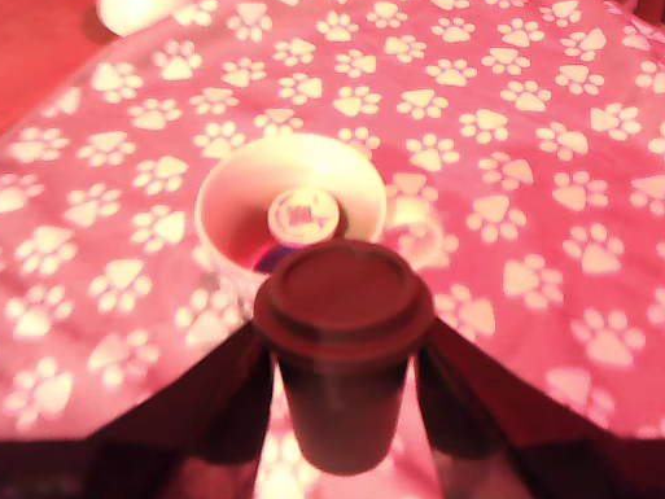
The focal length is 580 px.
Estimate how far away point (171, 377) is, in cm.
28.3
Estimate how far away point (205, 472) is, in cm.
8.1
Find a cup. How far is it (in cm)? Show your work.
Position in the image: (344, 313)
Edge pixels: (255, 325), (404, 376)
Span in pixels = √((404 - 255)² + (376 - 325)²) = 157 px
Physical span ≈ 2.9 cm
Depth = focal length · physical span / span in pixels = 580 · 2.9 / 157 = 10.7 cm
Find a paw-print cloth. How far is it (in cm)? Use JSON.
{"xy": [560, 128], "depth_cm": 38.5}
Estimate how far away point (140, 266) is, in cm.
32.5
